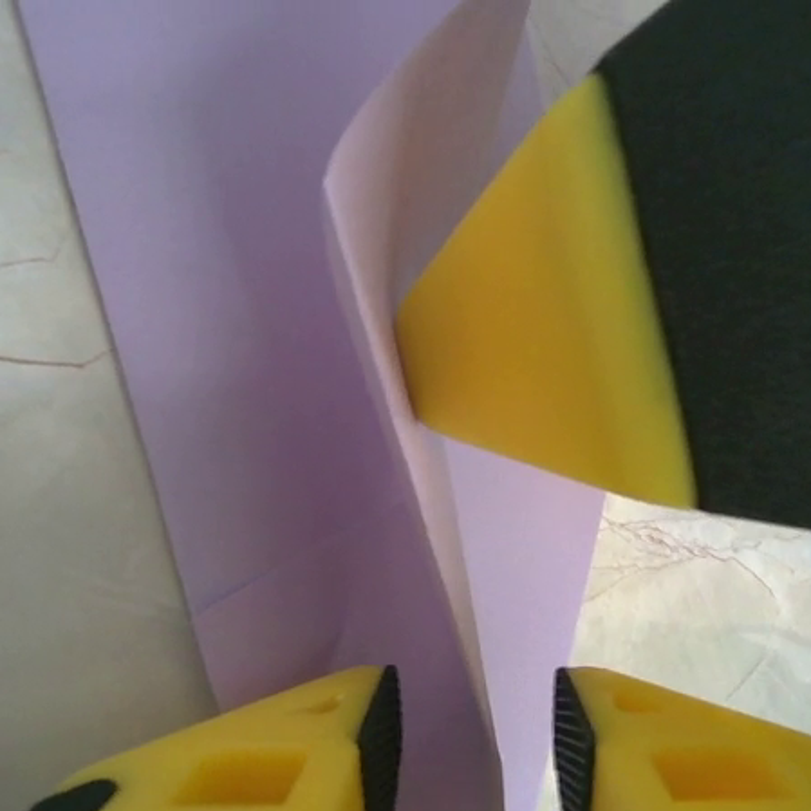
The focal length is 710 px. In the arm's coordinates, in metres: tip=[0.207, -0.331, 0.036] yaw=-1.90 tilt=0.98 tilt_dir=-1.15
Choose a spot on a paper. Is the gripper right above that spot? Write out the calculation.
Paper: at (342, 537)
Where the gripper would land: (377, 684)
Error right in the image: about -0.007 m
Error up in the image: about 0.022 m
Image right, in the arm's axes = (cos(yaw), sin(yaw)) = (cos(-1.90), sin(-1.90)) = (-0.323, -0.946)
Image up, in the arm's axes = (-sin(yaw), cos(yaw)) = (0.946, -0.323)
Move = error right * image right + error up * image up = -0.007 * (-0.323, -0.946) + 0.022 * (0.946, -0.323) = (0.023, 0.000) m
New position = tip + move = (0.207, -0.331) + (0.023, 0.000) = (0.230, -0.331) m
Distance to move = sqrt(0.023^2 + 0.000^2) = 0.023 m
Lined up (within 0.02 m)? 0.023 >= 0.02, so no
